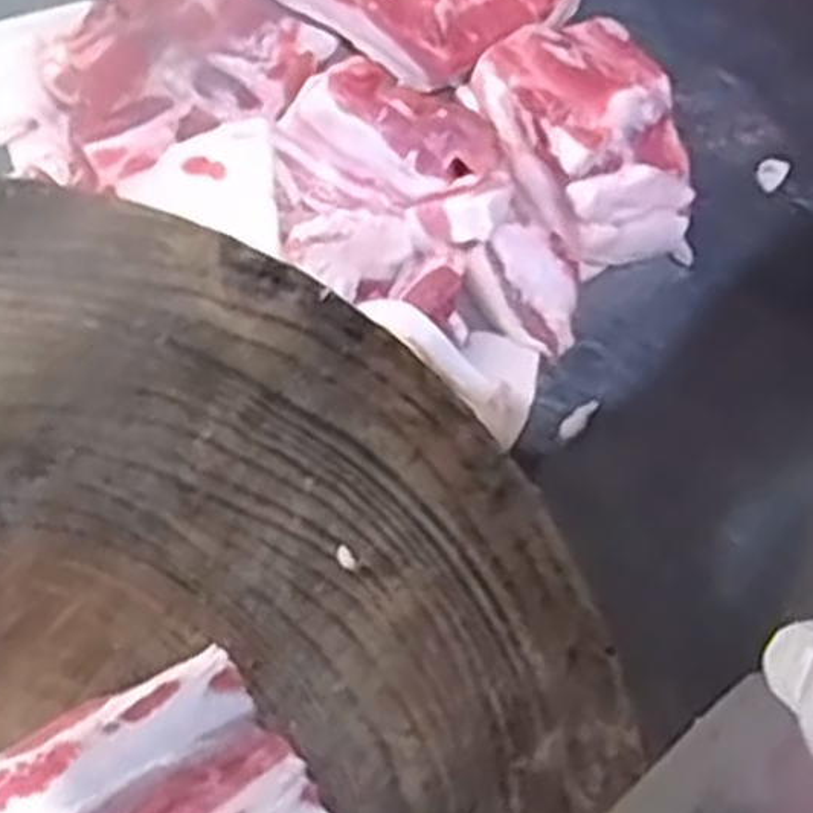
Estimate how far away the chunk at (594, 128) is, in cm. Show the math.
Edge pixels: (532, 26), (654, 257)
Real size: about 12.5 cm
Size in pixels = sqrt((654 - 532)^2 + (257 - 26)^2) = 261 px
Focal length: about 1210 px
Distance from the camera = focal length * real size / size in pixels = 1210 * 12.5 / 261 = 58.0 cm
